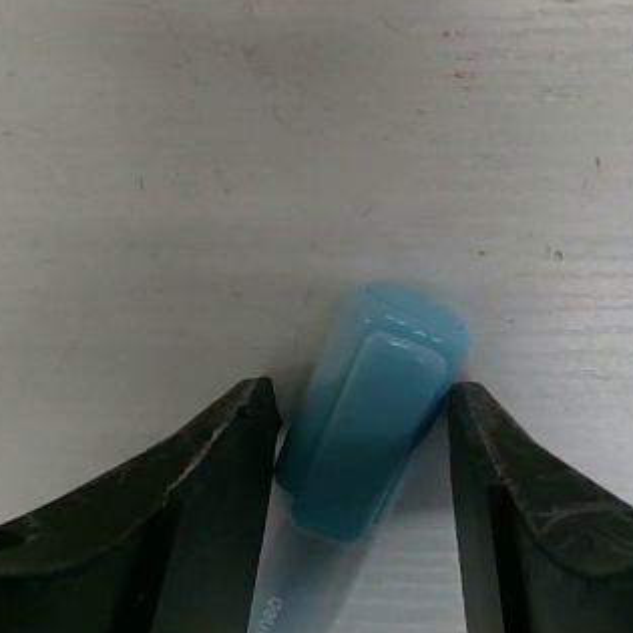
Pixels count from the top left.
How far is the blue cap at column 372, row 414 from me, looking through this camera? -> roughly 14 cm
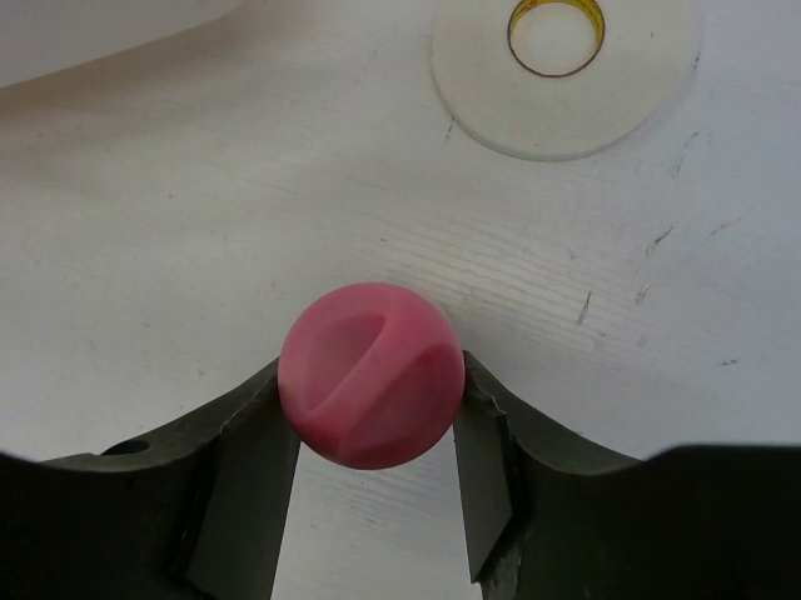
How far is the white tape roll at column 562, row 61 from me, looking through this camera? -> roughly 22 cm
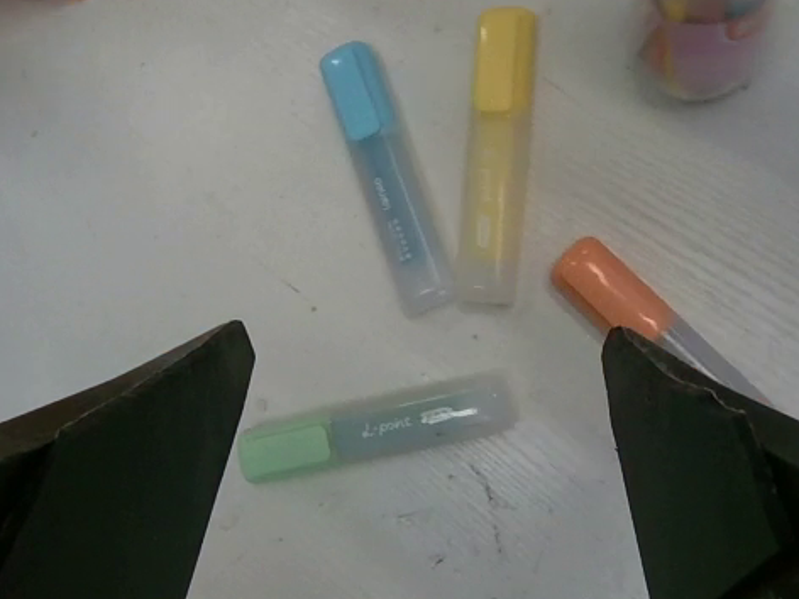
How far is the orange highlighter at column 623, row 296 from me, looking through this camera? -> roughly 24 cm
